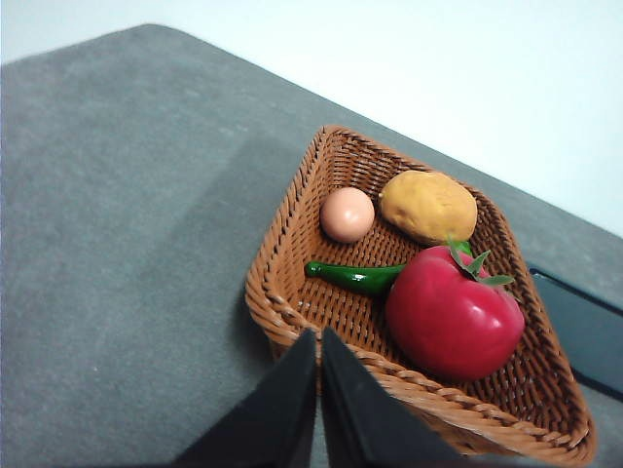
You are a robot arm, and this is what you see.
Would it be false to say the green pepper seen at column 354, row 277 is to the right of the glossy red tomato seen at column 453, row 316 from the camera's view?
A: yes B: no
A
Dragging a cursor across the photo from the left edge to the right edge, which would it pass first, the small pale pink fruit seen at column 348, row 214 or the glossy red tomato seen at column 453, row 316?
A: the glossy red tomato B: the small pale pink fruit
B
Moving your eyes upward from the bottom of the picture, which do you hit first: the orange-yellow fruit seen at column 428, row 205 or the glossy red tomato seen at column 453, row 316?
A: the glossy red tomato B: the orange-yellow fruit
A
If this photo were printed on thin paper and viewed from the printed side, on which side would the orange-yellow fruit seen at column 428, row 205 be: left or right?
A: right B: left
A
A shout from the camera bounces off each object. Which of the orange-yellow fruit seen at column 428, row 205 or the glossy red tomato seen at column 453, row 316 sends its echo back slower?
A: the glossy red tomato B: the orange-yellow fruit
B
